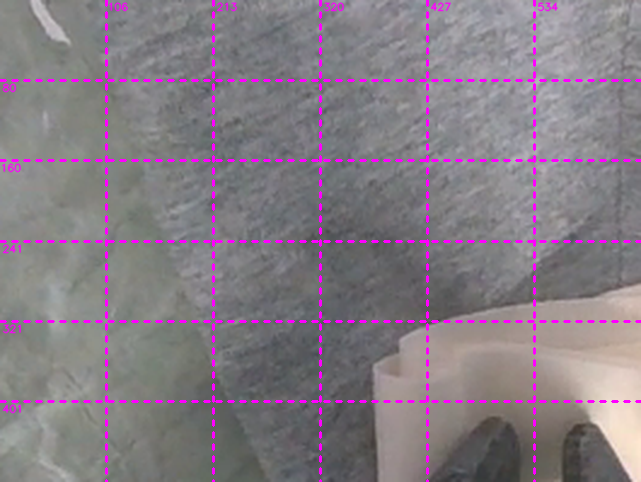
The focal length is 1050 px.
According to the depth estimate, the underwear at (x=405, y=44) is 0.136 meters from the camera.
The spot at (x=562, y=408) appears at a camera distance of 0.148 meters.
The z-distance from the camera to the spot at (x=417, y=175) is 0.141 meters.
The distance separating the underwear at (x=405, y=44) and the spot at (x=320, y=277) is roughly 0.032 meters.
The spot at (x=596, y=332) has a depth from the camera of 0.157 meters.
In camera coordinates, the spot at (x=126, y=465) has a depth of 0.146 meters.
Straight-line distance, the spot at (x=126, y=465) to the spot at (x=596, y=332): 0.070 meters.
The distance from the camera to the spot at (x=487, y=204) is 0.146 meters.
